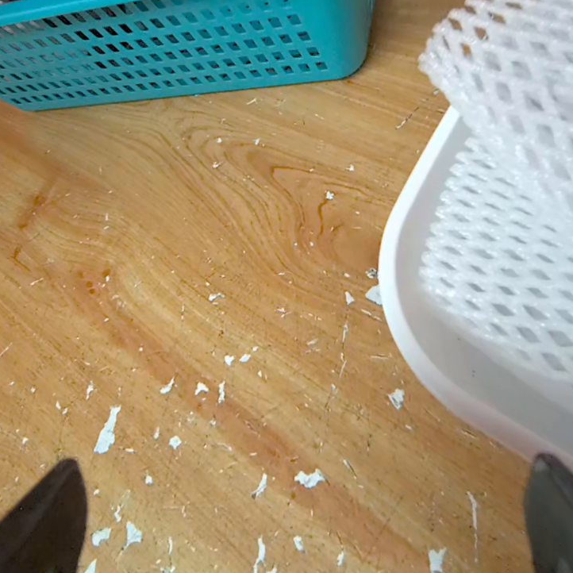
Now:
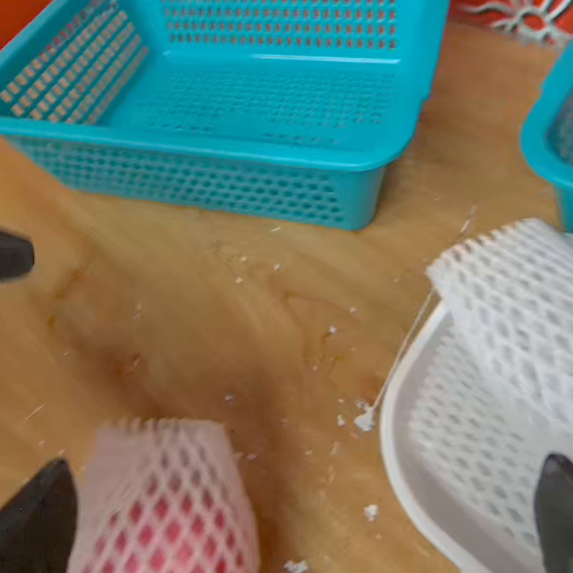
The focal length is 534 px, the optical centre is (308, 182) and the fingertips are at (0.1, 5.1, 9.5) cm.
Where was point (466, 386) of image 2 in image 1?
[495, 208]
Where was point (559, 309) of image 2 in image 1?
out of view
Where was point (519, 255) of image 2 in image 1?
[548, 2]
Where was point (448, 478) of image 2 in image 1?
[484, 334]
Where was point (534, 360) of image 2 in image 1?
out of view
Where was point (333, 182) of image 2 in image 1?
[296, 6]
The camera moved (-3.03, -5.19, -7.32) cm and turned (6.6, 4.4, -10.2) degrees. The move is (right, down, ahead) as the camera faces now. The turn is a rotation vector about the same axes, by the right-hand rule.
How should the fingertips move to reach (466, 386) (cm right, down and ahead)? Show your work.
In image 1: (495, 208)
Lens distortion: small, but non-square pixels can throw off triangulation
Depth by eye ≈ 25.5 cm
Right of the camera ≈ 7.6 cm
Down from the camera ≈ 9.1 cm
From the fingertips = (right, down, depth) - fingertips = (7.6, 9.1, 25.5) - (0.1, 5.1, 9.5) = (7.5, 4.0, 16.0) cm
Is that point where the fingertips would close? no
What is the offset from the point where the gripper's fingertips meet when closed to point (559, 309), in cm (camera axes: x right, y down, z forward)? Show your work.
In image 1: out of view, so can't triangulate
Depth by eye ≈ 22.8 cm
Right of the camera ≈ 10.7 cm
Down from the camera ≈ 5.1 cm
From the fingertips = (right, down, depth) - fingertips = (10.7, 5.1, 22.8) - (0.1, 5.1, 9.5) = (10.6, 0.0, 13.3) cm
Is that point where the fingertips would close? no
